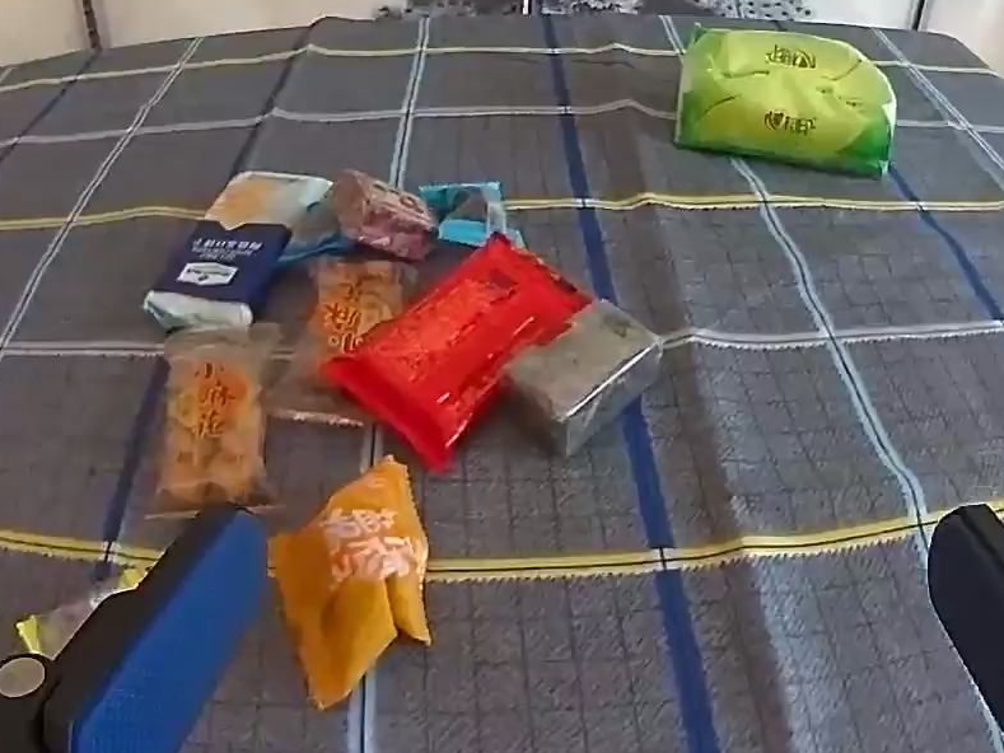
Operator: If you scatter-plot the objects' pixel coordinates on matplotlib's default y-up axes without inverting them, which of the orange packet at (349, 581) or the grey wrapped block at (592, 380) is plotted lower?
Robot: The grey wrapped block.
Operator: Suppose a bug flipped the camera feed horizontally. Would the green pack at (785, 106) then show up to the left or right of the dark blue packet at (228, 260)?
Robot: Left.
Operator: If a robot mixed up left and right and fetched what it thought was the left one of the green pack at (785, 106) and the grey wrapped block at (592, 380) in this image, which would it bring, the green pack at (785, 106) or the grey wrapped block at (592, 380)?
Robot: The green pack.
Operator: If the robot kept only the left half of the image, would the dark blue packet at (228, 260) still be visible?
Robot: Yes.
Operator: If the photo is rotated 90 degrees clockwise, which ends up farther left: the orange packet at (349, 581) or the grey wrapped block at (592, 380)?
Robot: The orange packet.
Operator: The orange packet at (349, 581) lands on which side, right or left, if the image is flipped top-to-bottom?
Robot: Left.
